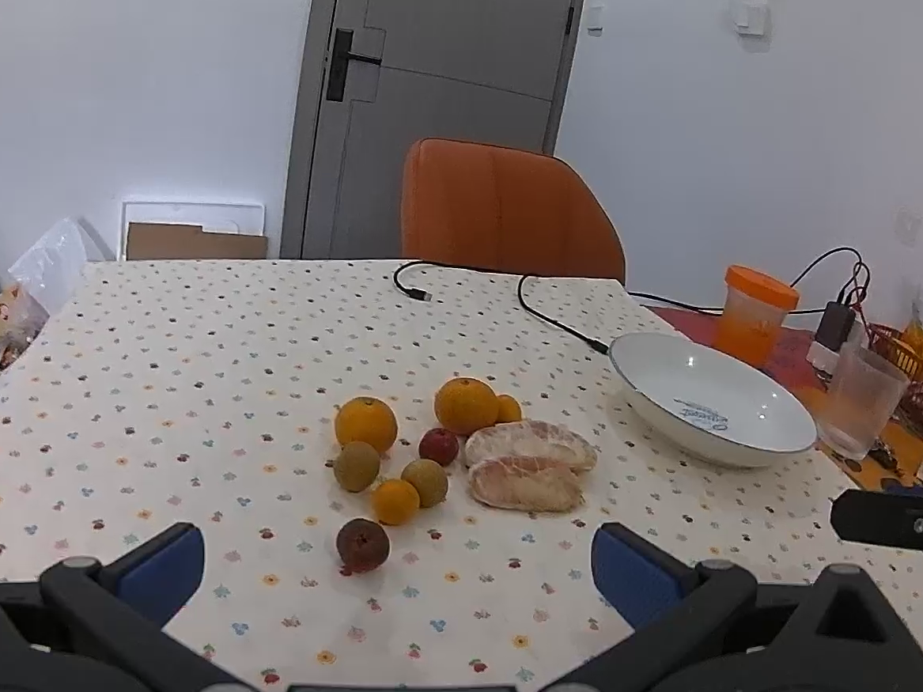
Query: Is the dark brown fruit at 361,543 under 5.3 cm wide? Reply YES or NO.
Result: YES
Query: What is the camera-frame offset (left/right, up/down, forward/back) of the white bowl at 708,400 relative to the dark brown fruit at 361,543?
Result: right 31.6 cm, up 6.3 cm, forward 24.1 cm
